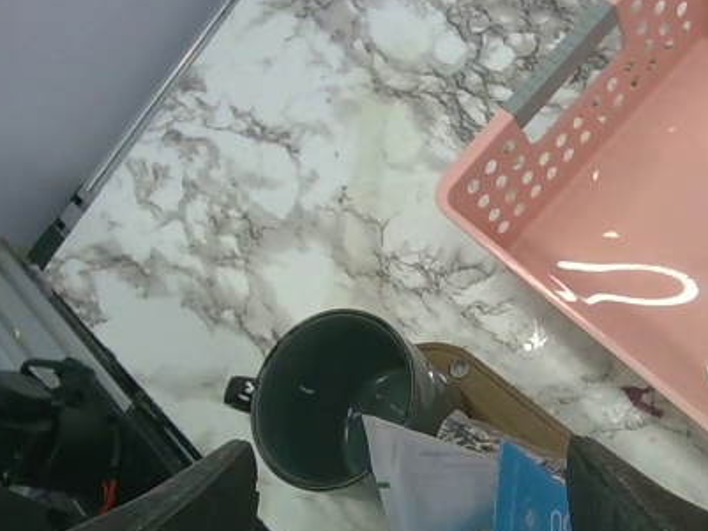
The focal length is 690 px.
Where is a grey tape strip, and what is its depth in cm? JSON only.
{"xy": [595, 23], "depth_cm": 36.9}
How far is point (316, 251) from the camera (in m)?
0.513
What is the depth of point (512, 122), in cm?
37.6
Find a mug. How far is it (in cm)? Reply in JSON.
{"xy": [345, 364], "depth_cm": 38.7}
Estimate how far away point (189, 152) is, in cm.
60.4
